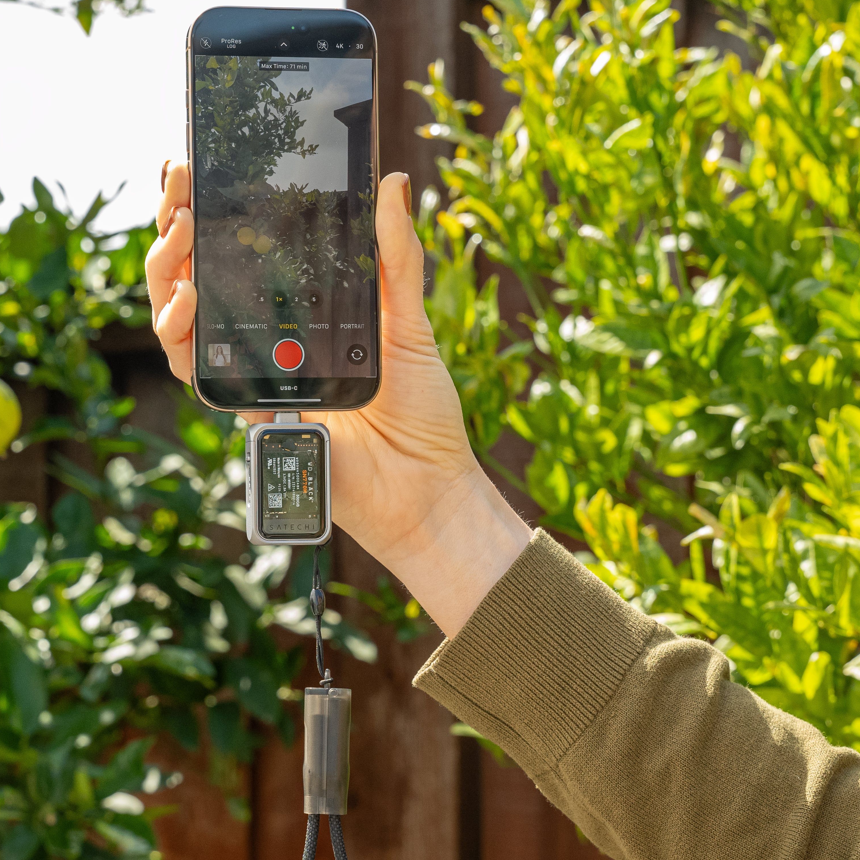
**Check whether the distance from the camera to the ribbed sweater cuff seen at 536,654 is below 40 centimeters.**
No.

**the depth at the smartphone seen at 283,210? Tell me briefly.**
Its depth is about 61.4 centimeters.

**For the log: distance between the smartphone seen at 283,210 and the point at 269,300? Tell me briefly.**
approx 3.6 centimeters

